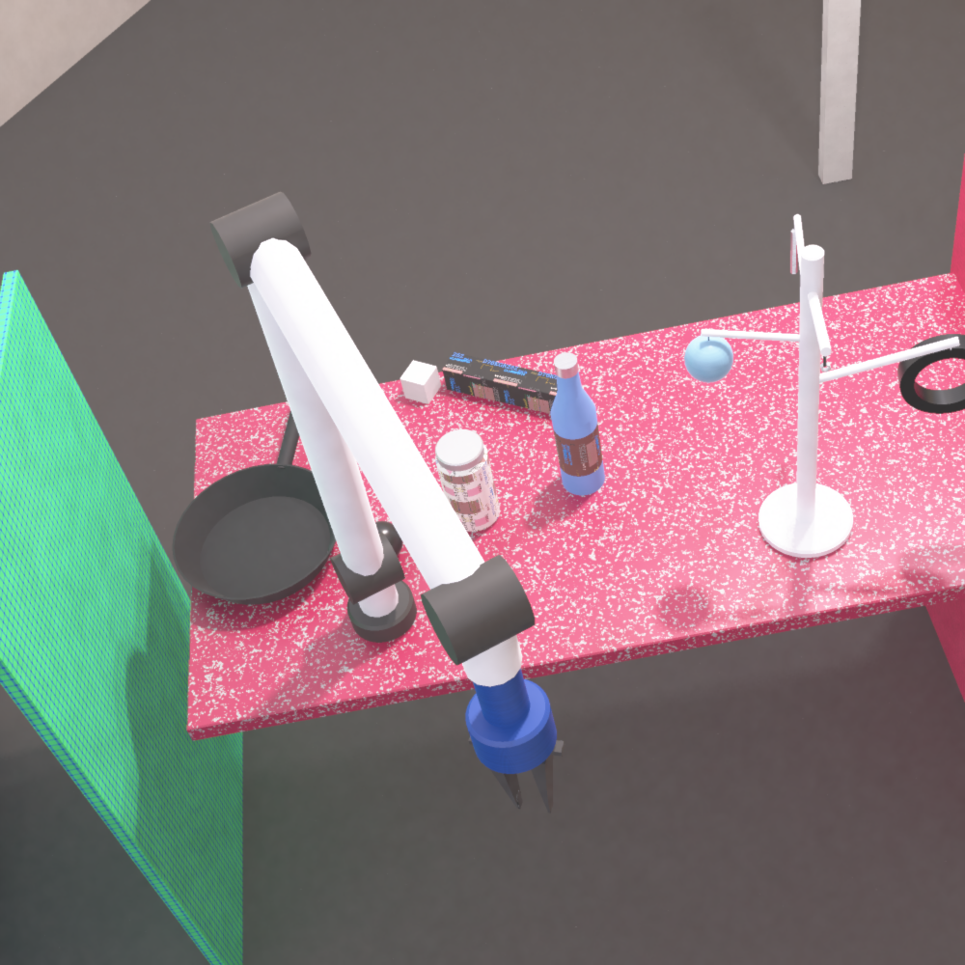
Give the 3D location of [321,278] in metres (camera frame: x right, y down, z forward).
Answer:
(-0.406, -0.515, 3.571)

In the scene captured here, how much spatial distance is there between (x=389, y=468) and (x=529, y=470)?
2.649ft

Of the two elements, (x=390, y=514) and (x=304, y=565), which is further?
(x=304, y=565)

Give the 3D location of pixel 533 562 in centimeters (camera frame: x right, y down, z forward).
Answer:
(6.8, 10.6, 189.1)

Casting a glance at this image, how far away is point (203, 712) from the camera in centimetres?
181.4

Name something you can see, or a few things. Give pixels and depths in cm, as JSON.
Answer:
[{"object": "bottle", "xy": [576, 430], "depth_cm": 185.6}, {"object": "pan", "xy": [256, 532], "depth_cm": 199.8}]

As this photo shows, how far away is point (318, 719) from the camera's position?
8.879 ft

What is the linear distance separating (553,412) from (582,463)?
0.089m

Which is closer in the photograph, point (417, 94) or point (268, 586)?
point (268, 586)

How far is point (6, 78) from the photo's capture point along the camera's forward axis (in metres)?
4.242

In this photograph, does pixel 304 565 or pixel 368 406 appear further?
pixel 304 565

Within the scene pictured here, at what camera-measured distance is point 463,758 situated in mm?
2601

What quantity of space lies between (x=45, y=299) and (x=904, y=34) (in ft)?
7.940

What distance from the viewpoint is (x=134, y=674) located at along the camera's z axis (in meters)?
2.117

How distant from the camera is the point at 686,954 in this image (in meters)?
2.299

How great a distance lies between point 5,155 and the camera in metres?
4.167

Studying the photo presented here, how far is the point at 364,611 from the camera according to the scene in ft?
6.004

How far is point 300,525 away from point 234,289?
5.698 ft
